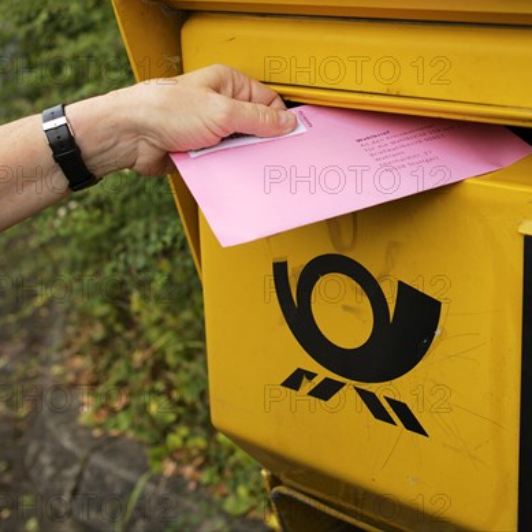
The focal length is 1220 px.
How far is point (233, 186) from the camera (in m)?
0.720
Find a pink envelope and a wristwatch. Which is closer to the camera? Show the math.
Pink envelope: pixel (335, 168), depth ≈ 72.1 cm
Wristwatch: pixel (66, 149), depth ≈ 82.4 cm
Compare the depths: 72.1 < 82.4
Closer to the camera: pink envelope
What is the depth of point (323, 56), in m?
0.749
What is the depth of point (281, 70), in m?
0.778
